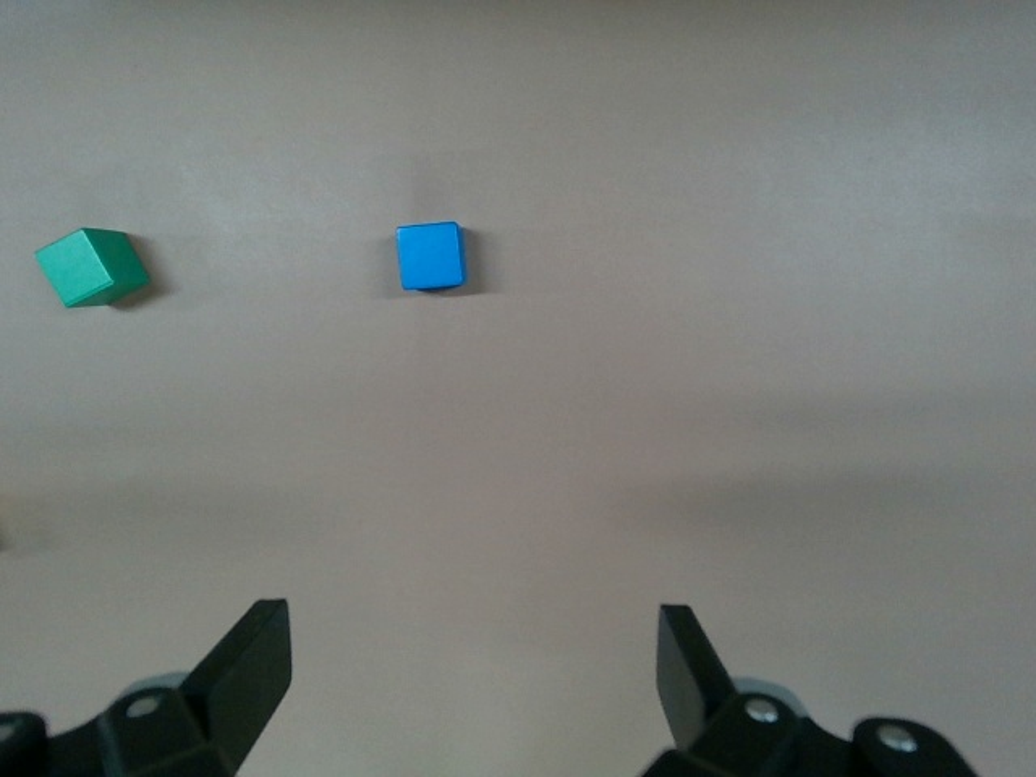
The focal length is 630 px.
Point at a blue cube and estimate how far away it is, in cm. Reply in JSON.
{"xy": [431, 256], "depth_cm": 49.0}
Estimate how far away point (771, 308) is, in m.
0.545
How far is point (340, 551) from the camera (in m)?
0.595
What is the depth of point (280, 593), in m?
0.604
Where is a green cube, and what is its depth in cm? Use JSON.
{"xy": [93, 267], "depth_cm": 49.8}
